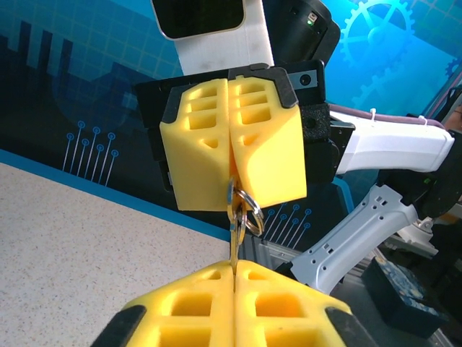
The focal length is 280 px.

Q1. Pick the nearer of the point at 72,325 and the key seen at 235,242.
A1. the key seen at 235,242

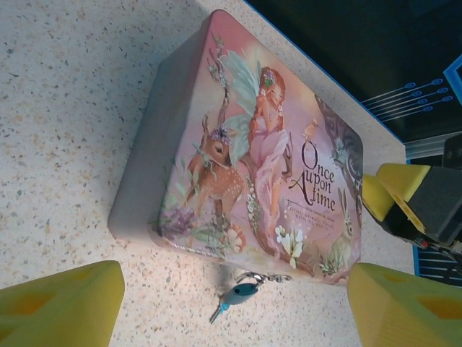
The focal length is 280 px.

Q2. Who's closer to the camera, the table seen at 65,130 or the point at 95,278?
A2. the point at 95,278

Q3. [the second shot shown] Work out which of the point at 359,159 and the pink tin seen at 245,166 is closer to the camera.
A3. the pink tin seen at 245,166

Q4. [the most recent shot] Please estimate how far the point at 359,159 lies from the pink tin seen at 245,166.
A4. 8in

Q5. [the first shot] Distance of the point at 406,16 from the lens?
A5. 23in

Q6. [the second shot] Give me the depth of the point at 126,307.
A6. 9in

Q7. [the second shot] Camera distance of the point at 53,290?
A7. 3in

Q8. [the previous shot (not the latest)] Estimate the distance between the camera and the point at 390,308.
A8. 27in

